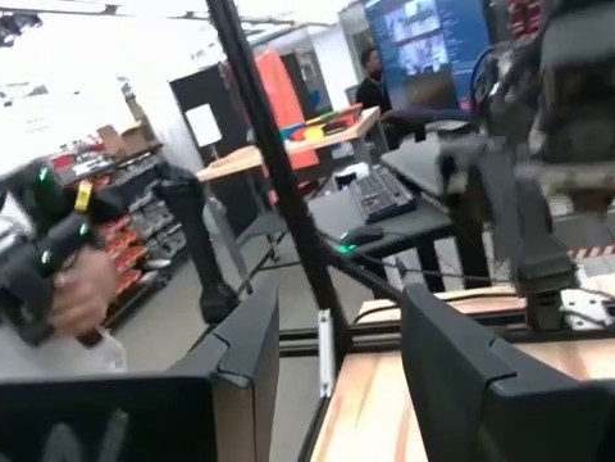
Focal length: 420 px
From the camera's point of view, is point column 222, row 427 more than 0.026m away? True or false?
True
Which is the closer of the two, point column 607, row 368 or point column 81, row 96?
Point column 607, row 368
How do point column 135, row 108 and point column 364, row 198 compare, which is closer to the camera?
Point column 364, row 198
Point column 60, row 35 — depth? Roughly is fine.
3.9m
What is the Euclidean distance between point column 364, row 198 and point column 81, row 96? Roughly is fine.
3.9m
